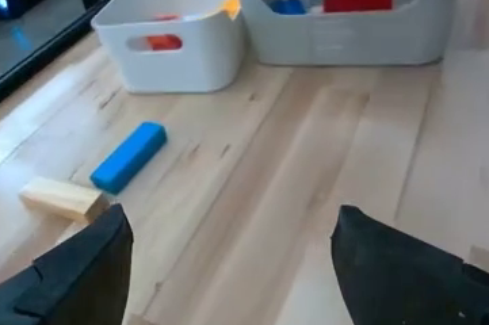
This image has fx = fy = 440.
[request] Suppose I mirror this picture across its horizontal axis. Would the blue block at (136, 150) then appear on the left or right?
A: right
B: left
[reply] B
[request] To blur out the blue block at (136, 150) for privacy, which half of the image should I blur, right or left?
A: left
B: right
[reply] A
